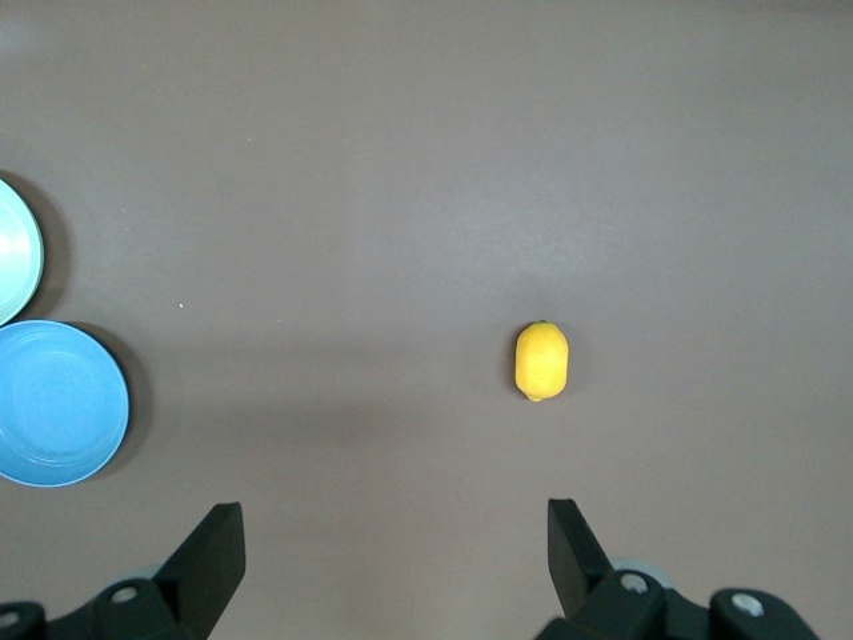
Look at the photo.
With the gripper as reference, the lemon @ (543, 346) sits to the right.
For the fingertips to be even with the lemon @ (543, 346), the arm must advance 402 mm.
